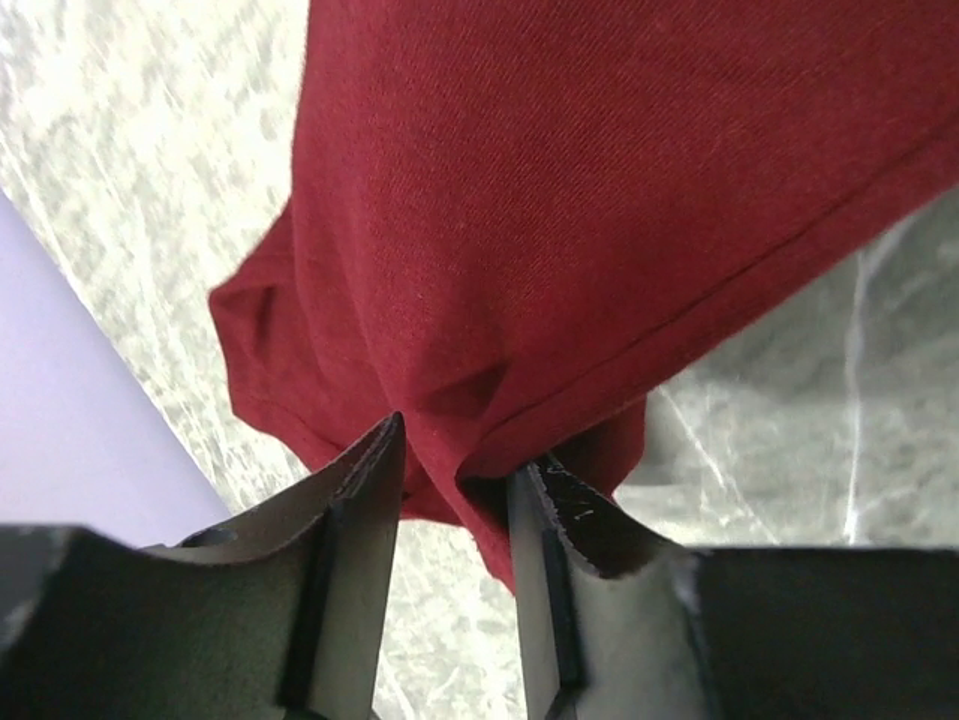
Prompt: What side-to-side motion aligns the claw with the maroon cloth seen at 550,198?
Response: For the maroon cloth seen at 550,198: 2.0 cm right.

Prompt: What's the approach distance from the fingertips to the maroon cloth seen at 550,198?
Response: Around 1.7 cm forward.

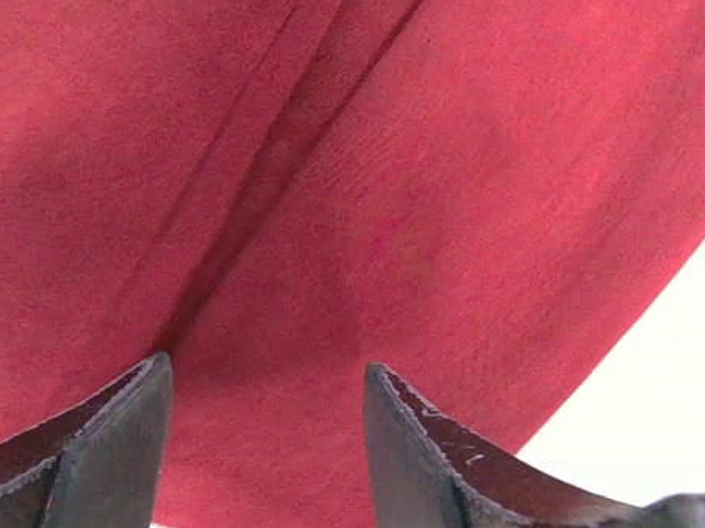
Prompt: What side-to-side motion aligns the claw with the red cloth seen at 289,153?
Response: For the red cloth seen at 289,153: 0.5 cm right.

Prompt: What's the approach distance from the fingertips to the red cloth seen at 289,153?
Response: Around 3.5 cm forward.

